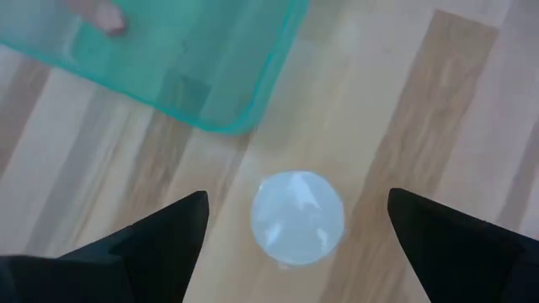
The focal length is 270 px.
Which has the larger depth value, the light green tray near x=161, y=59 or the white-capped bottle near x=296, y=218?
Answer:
the light green tray
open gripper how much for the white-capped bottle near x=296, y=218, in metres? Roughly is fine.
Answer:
approximately 0.05 metres
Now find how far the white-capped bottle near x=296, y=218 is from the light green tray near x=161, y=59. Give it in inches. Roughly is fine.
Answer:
approximately 7 inches
